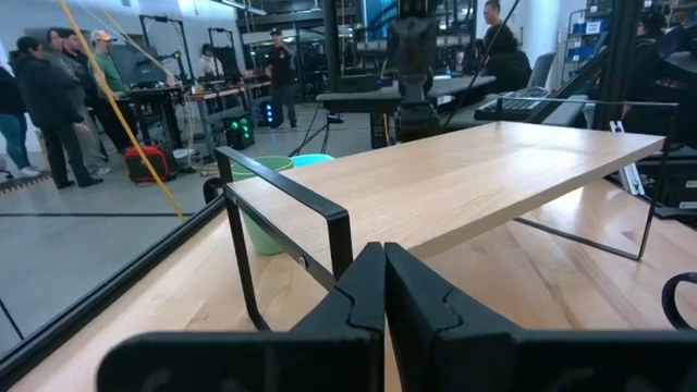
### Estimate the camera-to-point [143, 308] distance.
0.39 m

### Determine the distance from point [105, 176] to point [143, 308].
5.07 m

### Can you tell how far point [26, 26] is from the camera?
3.80 m

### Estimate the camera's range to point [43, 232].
2.94 m

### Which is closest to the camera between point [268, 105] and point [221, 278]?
point [221, 278]

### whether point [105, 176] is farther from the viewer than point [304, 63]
no

